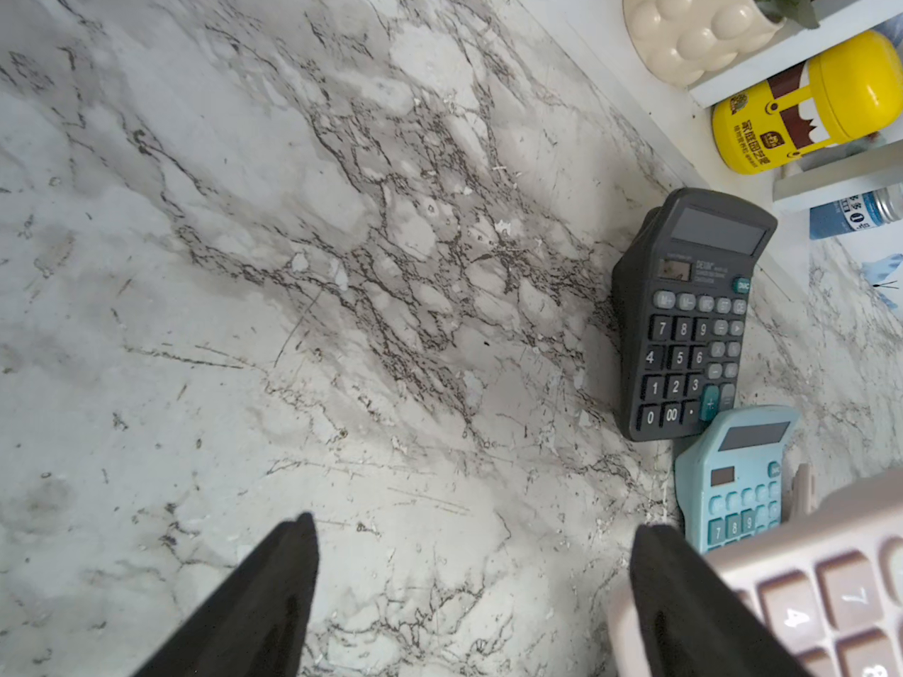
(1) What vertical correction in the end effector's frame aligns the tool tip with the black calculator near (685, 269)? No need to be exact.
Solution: In gripper coordinates, the vertical correction needed to align with the black calculator near (685, 269) is 4 centimeters down.
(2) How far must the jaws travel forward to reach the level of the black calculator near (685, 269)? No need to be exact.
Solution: That'd be 21 centimeters.
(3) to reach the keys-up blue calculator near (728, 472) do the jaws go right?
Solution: yes
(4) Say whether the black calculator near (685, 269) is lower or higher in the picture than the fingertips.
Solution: The black calculator near (685, 269) is higher in the picture.
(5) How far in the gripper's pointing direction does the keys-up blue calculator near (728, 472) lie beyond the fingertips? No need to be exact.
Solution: Approx. 18 centimeters.
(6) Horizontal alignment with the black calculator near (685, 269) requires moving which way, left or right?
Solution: It's right for the black calculator near (685, 269).
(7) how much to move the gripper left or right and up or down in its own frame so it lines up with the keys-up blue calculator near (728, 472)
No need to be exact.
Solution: Move 18 centimeters to the right and 18 centimeters down.
